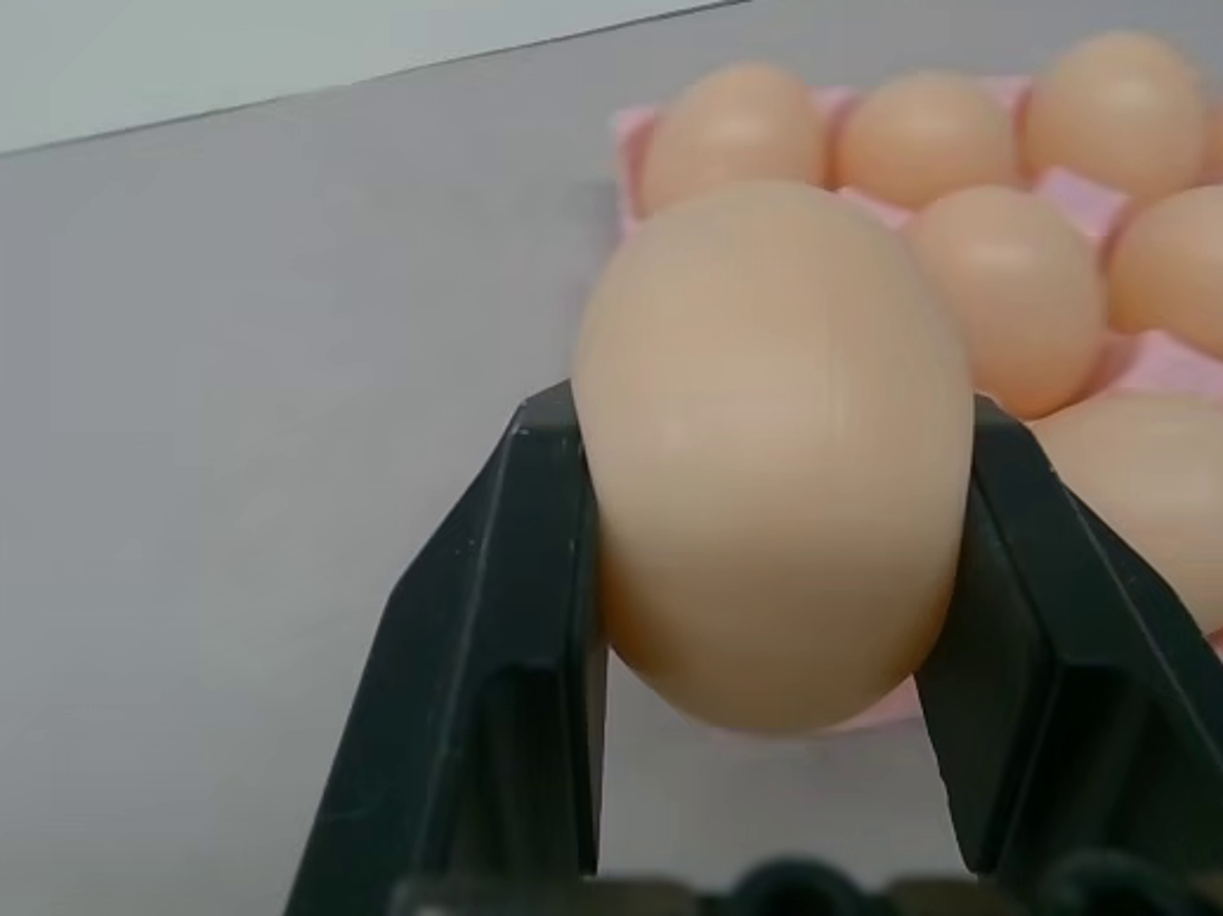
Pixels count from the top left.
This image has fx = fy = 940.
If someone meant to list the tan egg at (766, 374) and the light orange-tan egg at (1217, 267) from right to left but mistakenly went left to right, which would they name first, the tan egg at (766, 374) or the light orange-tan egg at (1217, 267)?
the tan egg
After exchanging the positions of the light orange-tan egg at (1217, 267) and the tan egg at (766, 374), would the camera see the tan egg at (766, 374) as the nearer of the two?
no
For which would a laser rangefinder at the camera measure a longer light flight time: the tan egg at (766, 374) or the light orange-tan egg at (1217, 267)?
the light orange-tan egg
